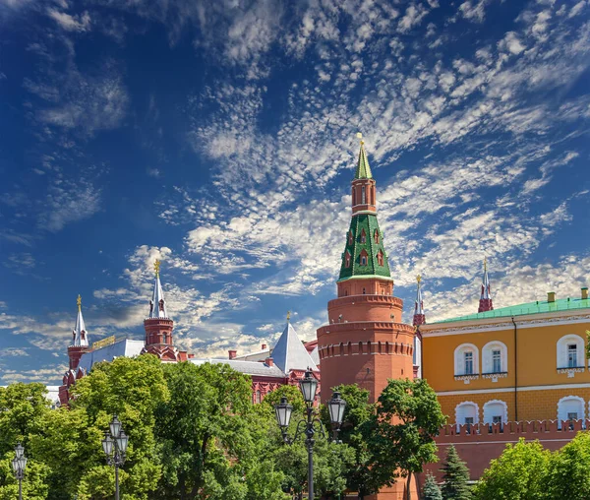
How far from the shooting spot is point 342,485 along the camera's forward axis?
47156 millimetres

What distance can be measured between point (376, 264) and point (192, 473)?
27.0m

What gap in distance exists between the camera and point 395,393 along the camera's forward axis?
50.0 m

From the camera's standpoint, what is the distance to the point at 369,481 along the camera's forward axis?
4953 centimetres

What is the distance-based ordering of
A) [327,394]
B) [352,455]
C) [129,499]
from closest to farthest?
[129,499], [352,455], [327,394]

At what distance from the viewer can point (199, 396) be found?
3922 cm

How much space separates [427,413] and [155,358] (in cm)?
1656

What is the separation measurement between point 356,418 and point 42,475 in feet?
65.8

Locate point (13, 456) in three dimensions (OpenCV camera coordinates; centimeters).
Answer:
(-1425, 1042, 4162)

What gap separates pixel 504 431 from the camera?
52.5 meters

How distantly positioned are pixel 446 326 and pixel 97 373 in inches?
1014

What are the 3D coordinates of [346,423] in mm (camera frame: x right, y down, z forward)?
(3291, 11064, 52469)

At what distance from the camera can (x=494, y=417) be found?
55.0 meters

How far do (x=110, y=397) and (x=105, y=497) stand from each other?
477cm

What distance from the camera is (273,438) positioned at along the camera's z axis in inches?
1943

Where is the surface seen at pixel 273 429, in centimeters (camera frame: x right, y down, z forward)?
(-128, 1087, 4984)

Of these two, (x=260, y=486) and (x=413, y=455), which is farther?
(x=413, y=455)

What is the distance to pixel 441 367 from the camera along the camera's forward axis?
2274 inches

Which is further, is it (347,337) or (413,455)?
(347,337)

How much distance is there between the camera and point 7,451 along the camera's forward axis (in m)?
44.0

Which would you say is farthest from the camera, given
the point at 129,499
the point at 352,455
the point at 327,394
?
the point at 327,394

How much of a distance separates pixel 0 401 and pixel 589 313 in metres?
35.7

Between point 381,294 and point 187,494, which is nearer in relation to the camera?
point 187,494
